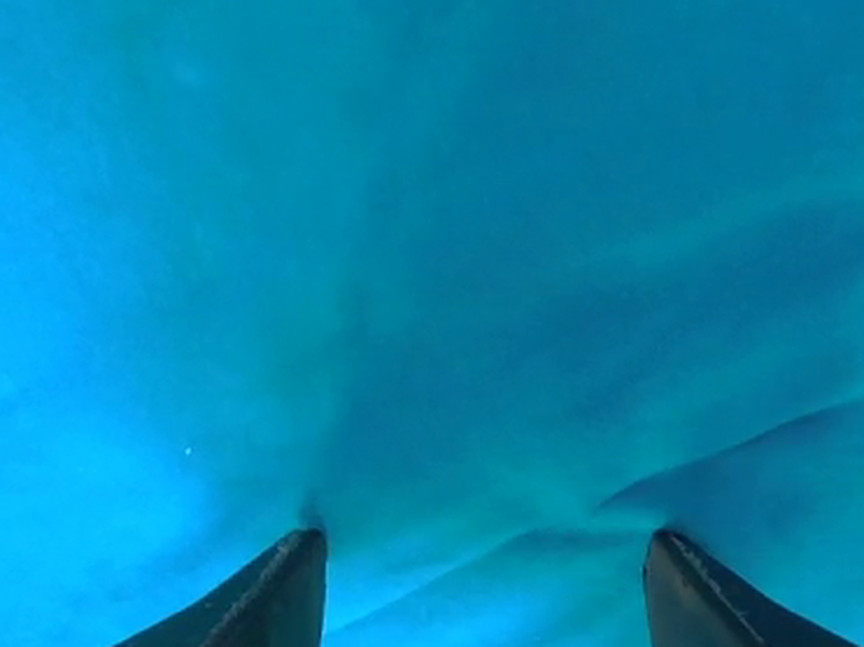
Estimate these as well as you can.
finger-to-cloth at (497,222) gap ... 6 centimetres
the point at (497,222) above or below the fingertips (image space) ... above
